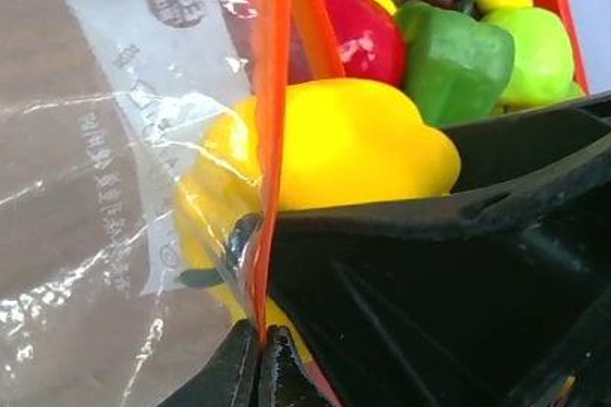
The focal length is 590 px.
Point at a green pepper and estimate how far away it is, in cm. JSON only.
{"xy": [460, 56], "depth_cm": 32.3}
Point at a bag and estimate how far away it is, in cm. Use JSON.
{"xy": [8, 121], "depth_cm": 30.5}
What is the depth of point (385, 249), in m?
0.121
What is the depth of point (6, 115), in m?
0.305
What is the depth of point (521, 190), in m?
0.098
